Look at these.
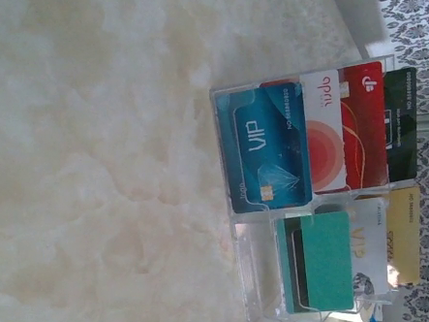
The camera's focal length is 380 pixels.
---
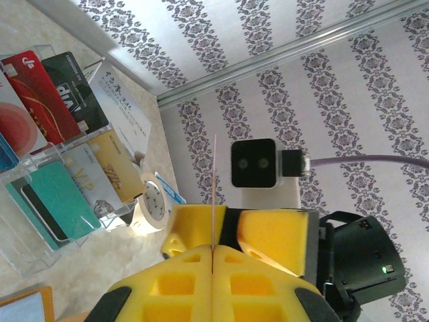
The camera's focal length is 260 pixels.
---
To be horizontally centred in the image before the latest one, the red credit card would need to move left.
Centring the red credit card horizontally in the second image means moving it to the right.
